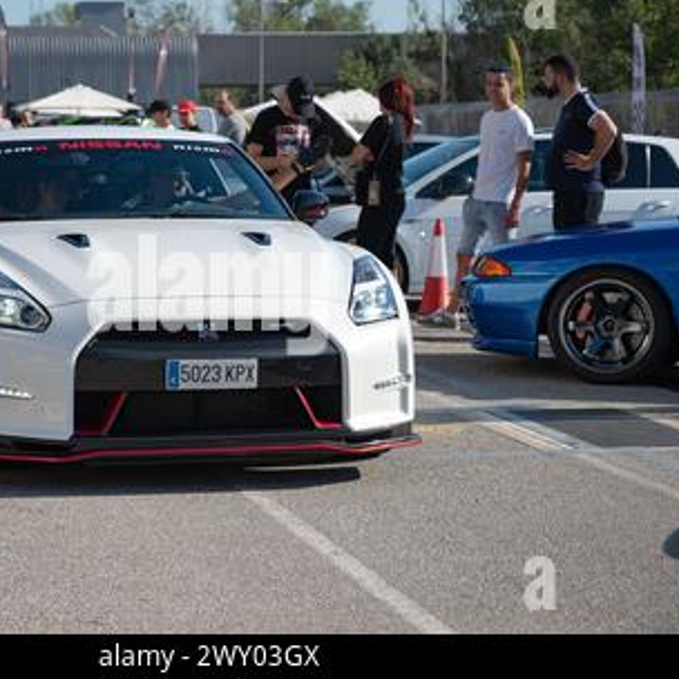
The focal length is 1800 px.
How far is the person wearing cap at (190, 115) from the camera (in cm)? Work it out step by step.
Opposite edges: (187, 99), (192, 131)
Actual size ≈ 39.5 cm
Size in the image = √((192 - 187)² + (131 - 99)²) = 32 px
Depth = focal length · actual size / size in the image = 1800 · 39.5 / 32 = 2221.9 cm
